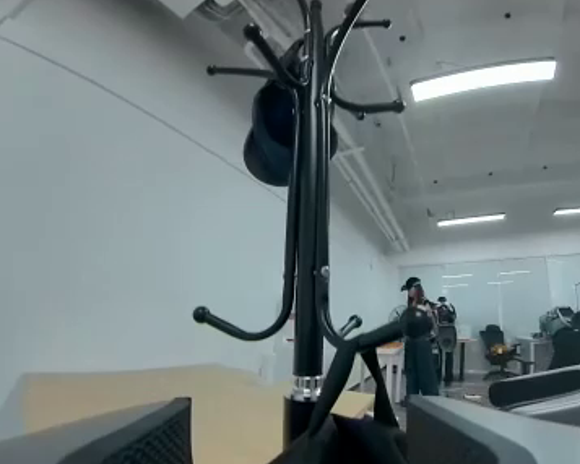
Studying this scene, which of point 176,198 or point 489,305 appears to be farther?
point 489,305

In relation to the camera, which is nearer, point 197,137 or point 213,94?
point 197,137

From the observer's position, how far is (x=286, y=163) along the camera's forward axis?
371 mm

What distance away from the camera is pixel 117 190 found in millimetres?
1065

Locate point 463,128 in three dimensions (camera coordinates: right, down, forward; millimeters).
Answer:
(2336, -1530, 2926)

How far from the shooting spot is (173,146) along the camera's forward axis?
1364 mm

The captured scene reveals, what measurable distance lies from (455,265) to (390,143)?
2.859 m

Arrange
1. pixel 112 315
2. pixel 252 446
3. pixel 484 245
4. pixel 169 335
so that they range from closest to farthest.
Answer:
pixel 252 446 < pixel 112 315 < pixel 169 335 < pixel 484 245

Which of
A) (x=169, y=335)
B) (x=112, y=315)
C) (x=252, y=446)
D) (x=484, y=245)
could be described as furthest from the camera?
(x=484, y=245)

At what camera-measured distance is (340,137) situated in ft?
7.238

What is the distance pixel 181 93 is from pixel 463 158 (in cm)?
398.1

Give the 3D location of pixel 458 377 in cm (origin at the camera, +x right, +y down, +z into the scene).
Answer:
(301.4, 244.1, 323.9)

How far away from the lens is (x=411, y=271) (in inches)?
188.05

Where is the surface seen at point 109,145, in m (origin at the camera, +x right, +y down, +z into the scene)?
(-0.865, -0.456, 1.056)

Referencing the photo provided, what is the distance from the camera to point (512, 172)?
3442mm

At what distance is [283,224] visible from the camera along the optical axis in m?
2.148

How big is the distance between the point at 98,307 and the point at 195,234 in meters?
0.660

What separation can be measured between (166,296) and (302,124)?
3.834 feet

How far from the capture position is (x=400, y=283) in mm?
4824

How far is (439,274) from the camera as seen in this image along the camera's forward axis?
4.459 meters

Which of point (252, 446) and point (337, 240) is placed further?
point (337, 240)

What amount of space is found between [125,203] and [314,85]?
112.1cm

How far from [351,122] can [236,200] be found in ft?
6.140
